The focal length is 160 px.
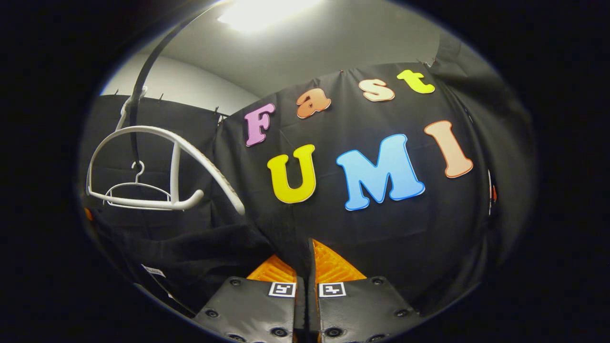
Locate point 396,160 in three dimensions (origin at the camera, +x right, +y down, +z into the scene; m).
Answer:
(0.373, -0.068, 0.559)

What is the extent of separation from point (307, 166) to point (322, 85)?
0.62 m

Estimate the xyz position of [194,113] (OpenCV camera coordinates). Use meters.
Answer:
(-0.996, -0.621, 0.962)

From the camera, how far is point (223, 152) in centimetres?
101.8

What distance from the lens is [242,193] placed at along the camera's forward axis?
0.92m

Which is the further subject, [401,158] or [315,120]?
[315,120]

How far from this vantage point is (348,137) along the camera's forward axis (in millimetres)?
688

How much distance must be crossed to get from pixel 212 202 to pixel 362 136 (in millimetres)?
1077

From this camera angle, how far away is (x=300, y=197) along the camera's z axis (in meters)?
0.74

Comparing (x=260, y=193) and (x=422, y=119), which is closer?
(x=422, y=119)

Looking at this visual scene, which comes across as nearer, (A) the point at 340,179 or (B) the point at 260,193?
(A) the point at 340,179

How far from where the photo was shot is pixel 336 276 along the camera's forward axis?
77 millimetres

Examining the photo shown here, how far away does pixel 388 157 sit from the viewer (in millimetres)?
579

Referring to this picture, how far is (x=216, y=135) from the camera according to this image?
1.06 meters

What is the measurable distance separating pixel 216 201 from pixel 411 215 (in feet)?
3.74

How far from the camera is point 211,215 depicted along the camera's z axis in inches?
35.45

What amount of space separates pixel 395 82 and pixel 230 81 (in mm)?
2300
